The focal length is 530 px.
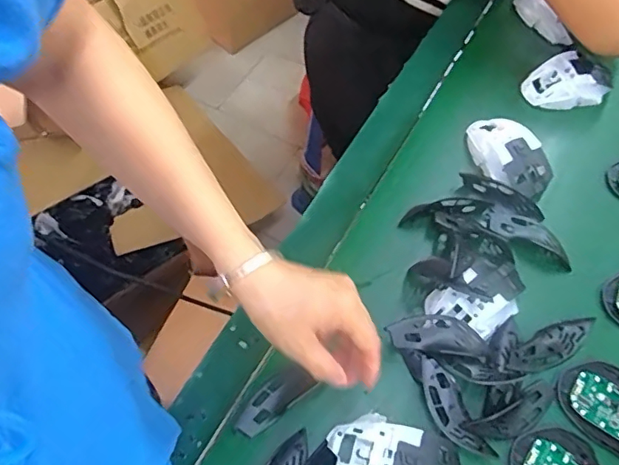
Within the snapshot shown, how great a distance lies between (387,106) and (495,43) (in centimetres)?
19.1

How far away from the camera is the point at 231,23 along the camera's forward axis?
158.8 centimetres

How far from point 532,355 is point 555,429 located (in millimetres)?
68

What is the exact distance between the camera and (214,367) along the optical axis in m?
0.504

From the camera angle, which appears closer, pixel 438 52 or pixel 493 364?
pixel 493 364

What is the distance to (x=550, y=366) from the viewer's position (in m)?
0.488

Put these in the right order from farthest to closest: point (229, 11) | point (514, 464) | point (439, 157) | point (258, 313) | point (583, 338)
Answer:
1. point (229, 11)
2. point (439, 157)
3. point (583, 338)
4. point (514, 464)
5. point (258, 313)

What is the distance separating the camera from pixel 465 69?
2.254ft

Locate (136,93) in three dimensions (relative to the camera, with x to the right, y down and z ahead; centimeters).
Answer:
(-11.7, -9.4, 37.2)

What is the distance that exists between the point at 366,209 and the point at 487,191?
135 mm

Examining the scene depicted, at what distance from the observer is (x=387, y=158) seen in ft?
2.056

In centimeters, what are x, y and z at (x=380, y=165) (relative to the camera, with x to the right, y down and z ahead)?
(8.3, -7.8, 61.9)

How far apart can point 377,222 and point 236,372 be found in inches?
8.57

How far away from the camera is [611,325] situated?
1.668ft

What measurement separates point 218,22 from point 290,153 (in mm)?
437

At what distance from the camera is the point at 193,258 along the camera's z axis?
3.060 feet

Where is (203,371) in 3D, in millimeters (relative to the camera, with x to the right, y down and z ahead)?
(-99, 130, 501)

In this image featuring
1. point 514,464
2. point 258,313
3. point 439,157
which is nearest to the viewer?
point 258,313

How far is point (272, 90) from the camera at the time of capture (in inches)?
65.60

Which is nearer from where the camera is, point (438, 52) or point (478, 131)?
point (478, 131)

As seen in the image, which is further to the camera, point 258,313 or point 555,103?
point 555,103

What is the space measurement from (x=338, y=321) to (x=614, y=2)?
48.5 centimetres

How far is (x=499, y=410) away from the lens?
1.534ft
